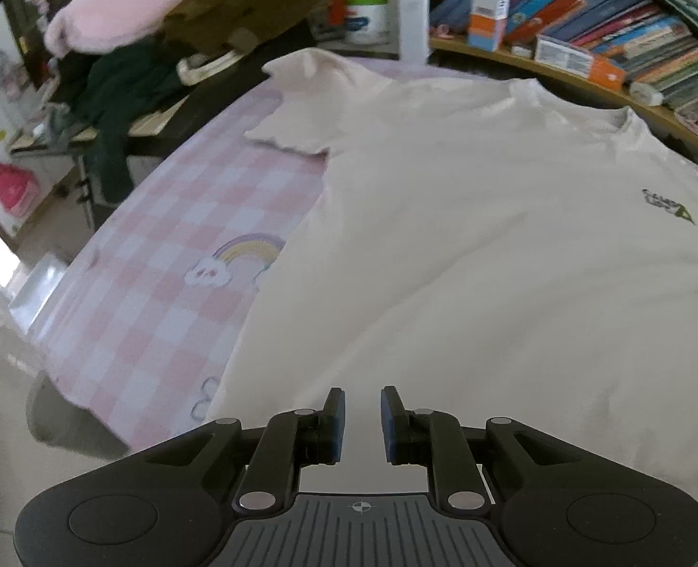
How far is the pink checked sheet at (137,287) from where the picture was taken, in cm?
About 25.3 cm
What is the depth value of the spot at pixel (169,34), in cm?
About 36.7 cm
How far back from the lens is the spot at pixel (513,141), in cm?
About 32.7 cm
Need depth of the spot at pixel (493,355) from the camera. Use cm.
About 19.4 cm
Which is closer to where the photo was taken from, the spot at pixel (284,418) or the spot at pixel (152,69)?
The spot at pixel (284,418)
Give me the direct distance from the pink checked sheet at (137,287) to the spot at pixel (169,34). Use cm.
About 38.5 cm
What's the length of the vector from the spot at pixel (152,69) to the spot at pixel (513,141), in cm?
About 50.9 cm
